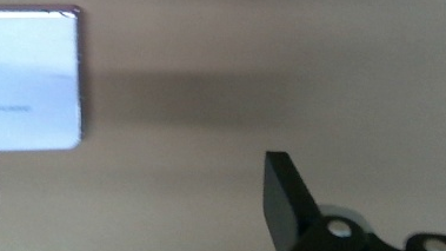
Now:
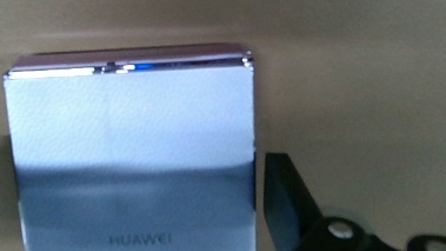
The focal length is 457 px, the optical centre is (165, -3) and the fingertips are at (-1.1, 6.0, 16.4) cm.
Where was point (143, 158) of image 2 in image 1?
[14, 62]
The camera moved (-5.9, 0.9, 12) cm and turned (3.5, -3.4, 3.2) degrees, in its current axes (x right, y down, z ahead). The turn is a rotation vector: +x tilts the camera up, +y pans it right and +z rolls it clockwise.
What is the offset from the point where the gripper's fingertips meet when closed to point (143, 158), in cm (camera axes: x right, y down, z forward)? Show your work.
In image 1: (14, 62)
Lens distortion: small
Corrected for the turn = (14, 62) rotated by (-3.5, 3.4, -3.2) degrees = (47, 97)
Shift in x = 47 - 143 = -96 px
Pixels from centre = 47 - 165 = -118 px
Depth = (focal length * move right - pixels from centre * move ahead) / shift = (457 * (-5.9) - (-118) * 12) / (-96) = (-2696.3 - (-1416)) / (-96) = -1280.3 / (-96) = 13.3 cm
Right of the camera = (x - centre x) * depth / focal length = (143 - 165) * 13.3 / 457 = -0.6 cm
Down from the camera = (y - centre y) * depth / focal length = (158 - (-3)) * 13.3 / 457 = 4.7 cm
From the fingertips = (right, down, depth) - fingertips = (-0.6, 4.7, 13.3) - (-1.1, 6.0, 16.4) = (0.5, -1.3, -3.1) cm
If I closed now, would that point be between the fingertips? maybe
